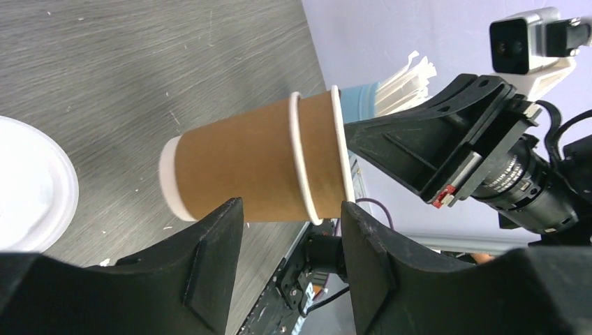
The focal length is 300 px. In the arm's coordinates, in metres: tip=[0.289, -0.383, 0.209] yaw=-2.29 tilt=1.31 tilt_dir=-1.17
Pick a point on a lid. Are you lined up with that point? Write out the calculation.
Lid: at (38, 174)
Spot straight below the gripper: (189, 209)
Offset right in the image ~ -0.051 m
Offset up in the image ~ 0.023 m
Image right, in the arm's axes = (cos(yaw), sin(yaw)) = (cos(-2.29), sin(-2.29)) = (-0.659, -0.752)
Image up, in the arm's axes = (-sin(yaw), cos(yaw)) = (0.752, -0.659)
Move = offset right * image right + offset up * image up = -0.051 * (-0.659, -0.752) + 0.023 * (0.752, -0.659) = (0.051, 0.023) m
Target = tip + move = (0.289, -0.383) + (0.051, 0.023) = (0.340, -0.360) m
Distance to move = sqrt(0.051**2 + 0.023**2) = 0.056 m
Lined up (within 0.02 m)? 0.056 >= 0.02, so no
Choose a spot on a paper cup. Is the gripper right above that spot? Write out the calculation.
Paper cup: at (266, 156)
Spot straight below the gripper: (189, 209)
Offset right in the image ~ 0.000 m
Offset up in the image ~ 0.027 m
Image right, in the arm's axes = (cos(yaw), sin(yaw)) = (cos(-2.29), sin(-2.29)) = (-0.659, -0.752)
Image up, in the arm's axes = (-sin(yaw), cos(yaw)) = (0.752, -0.659)
Move = offset right * image right + offset up * image up = 0.000 * (-0.659, -0.752) + 0.027 * (0.752, -0.659) = (0.020, -0.018) m
Target = tip + move = (0.289, -0.383) + (0.020, -0.018) = (0.309, -0.401) m
Distance to move = sqrt(0.020**2 + (-0.018)**2) = 0.027 m
Lined up (within 0.02 m)? 0.027 >= 0.02, so no
